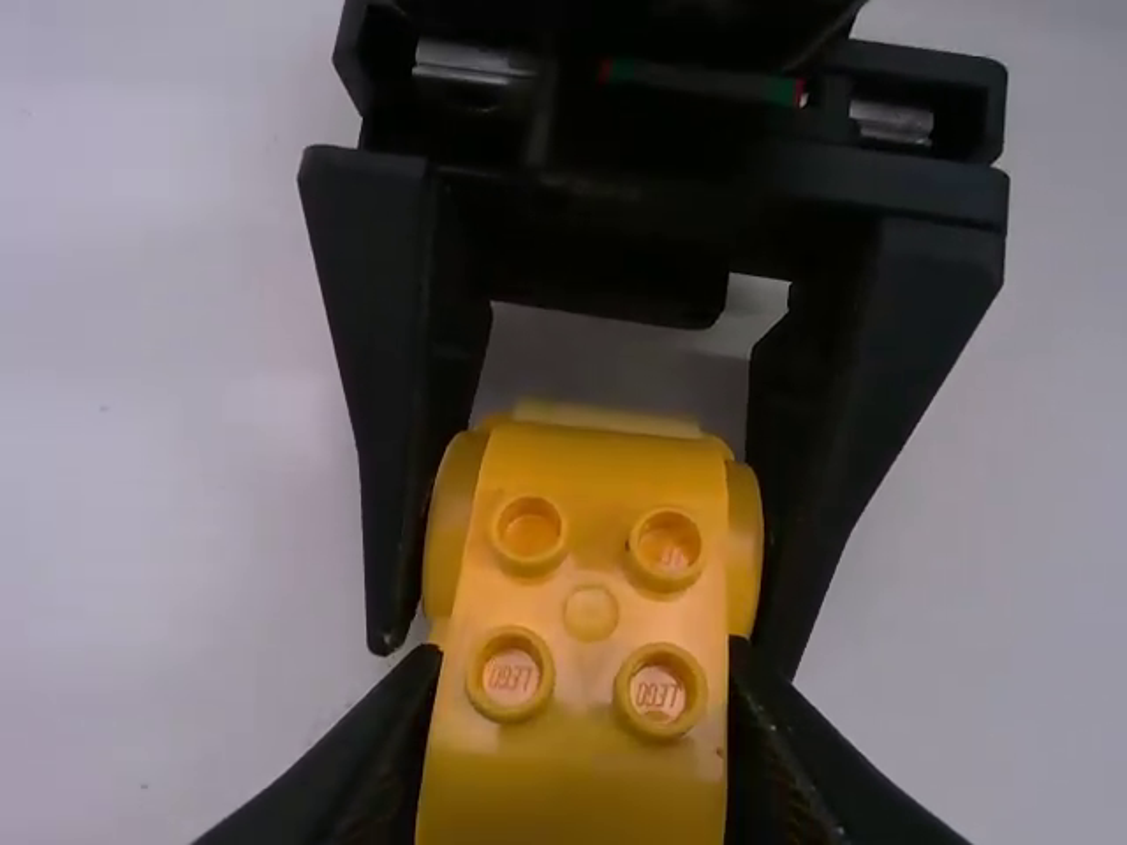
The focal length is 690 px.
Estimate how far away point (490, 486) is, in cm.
8.9
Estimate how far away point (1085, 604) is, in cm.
14.2
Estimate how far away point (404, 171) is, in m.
0.090
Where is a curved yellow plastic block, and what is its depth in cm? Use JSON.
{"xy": [596, 537], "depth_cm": 8.6}
